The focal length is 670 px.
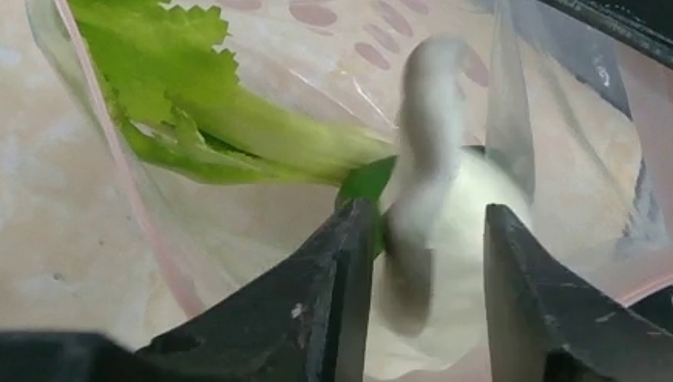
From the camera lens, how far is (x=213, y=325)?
8.4cm

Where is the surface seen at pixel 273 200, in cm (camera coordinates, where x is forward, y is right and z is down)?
(40.7, -3.6, 0.5)

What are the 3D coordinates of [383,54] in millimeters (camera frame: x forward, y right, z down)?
(494, 36, -102)

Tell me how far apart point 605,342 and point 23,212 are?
0.343m

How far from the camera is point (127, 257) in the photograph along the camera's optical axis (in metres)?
0.369

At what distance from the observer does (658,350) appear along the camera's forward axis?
70mm

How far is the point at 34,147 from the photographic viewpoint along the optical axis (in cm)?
37.7

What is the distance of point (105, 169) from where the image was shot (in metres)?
0.385

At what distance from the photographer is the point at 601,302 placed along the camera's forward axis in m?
0.087

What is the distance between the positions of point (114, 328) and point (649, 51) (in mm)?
293

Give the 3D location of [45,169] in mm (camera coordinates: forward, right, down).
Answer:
(374, -152, -13)

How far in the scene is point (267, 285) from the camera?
0.099 meters

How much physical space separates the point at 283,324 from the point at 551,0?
0.102 meters

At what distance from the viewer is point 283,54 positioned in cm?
46.2

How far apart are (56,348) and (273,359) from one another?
0.034 metres

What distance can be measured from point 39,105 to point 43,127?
14 mm

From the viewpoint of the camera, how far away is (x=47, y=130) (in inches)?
15.07
